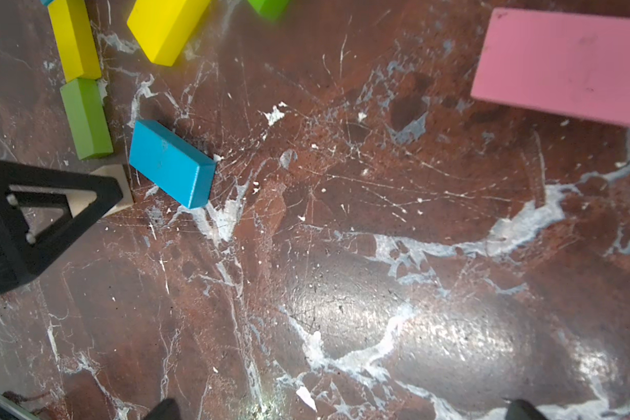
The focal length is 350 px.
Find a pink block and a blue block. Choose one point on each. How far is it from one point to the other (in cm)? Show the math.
Pink block: pixel (596, 67), depth ≈ 11.3 cm
Blue block: pixel (166, 159), depth ≈ 21.4 cm
Gap in the image plane ≈ 19.3 cm
Depth gap = 21.4 − 11.3 = 10.1 cm
Straight-line distance = √(gap in the image plane² + depth gap²) = √(19.3² + 10.1²) = 21.8 cm
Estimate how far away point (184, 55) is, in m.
0.211
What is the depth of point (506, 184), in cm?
14.6
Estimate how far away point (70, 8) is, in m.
0.234
